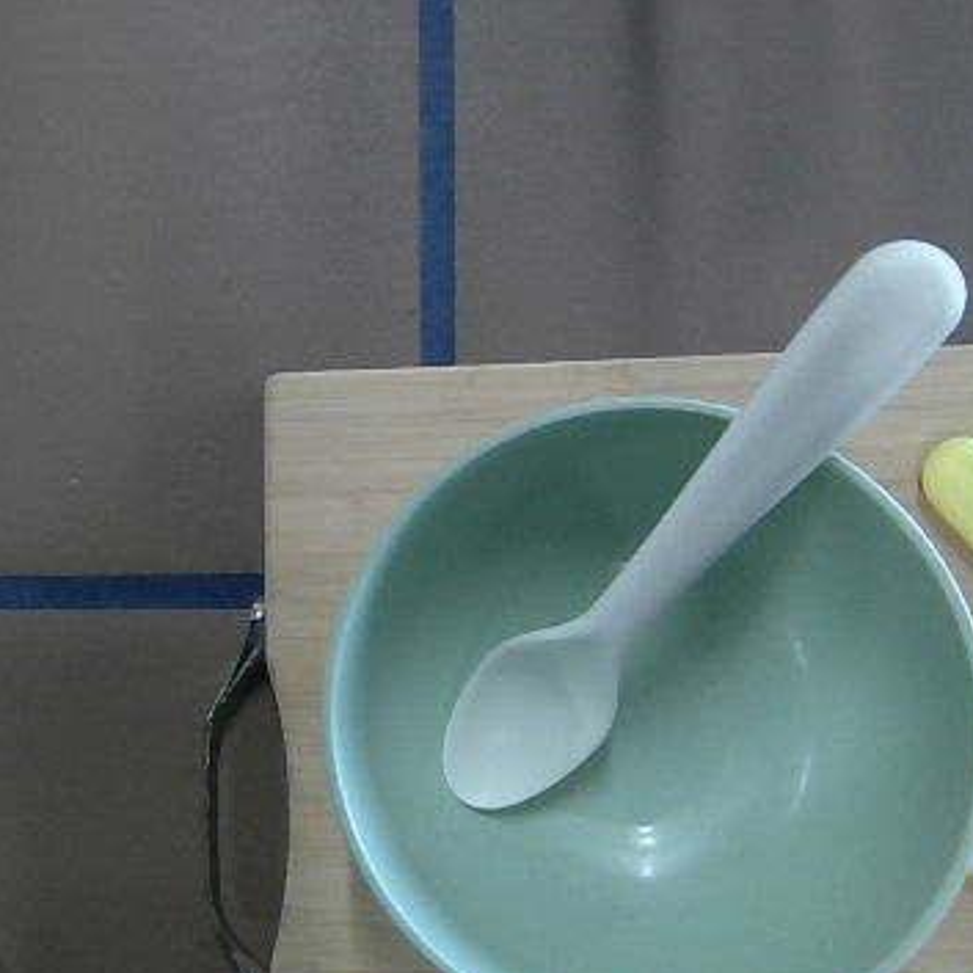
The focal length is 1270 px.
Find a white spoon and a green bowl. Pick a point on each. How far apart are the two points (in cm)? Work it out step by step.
White spoon: at (533, 712), depth ≈ 30.3 cm
Green bowl: at (759, 850), depth ≈ 29.5 cm
Difference in the image plane ≈ 6.0 cm
Depth difference = 30.3 - 29.5 = 0.8 cm
Straight-line distance = sqrt(difference in the image plane^2 + depth difference^2) = sqrt(6.0^2 + 0.8^2) = 6.1 cm
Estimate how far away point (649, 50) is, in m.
0.36
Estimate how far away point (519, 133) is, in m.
0.36
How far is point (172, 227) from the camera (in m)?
0.37
